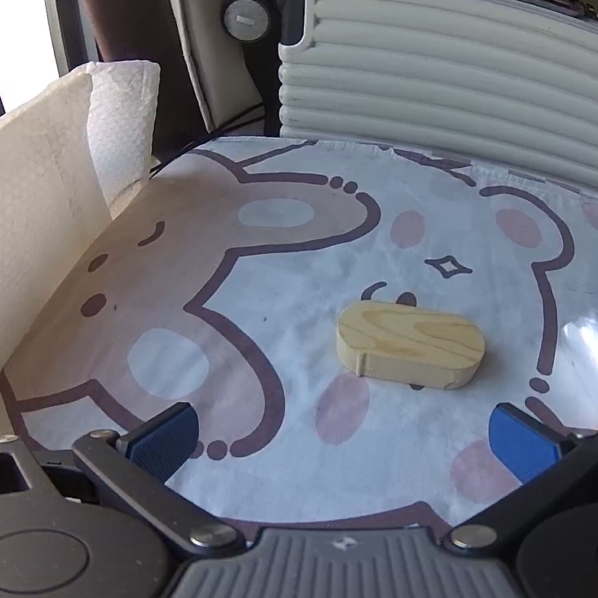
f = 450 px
- farther from camera (the oval wooden block vs the white ribbed suitcase): the white ribbed suitcase
- the oval wooden block span: 90 mm
- distance camera to the bear-print cloth: 313 mm
- the oval wooden block width, estimated: 48 mm
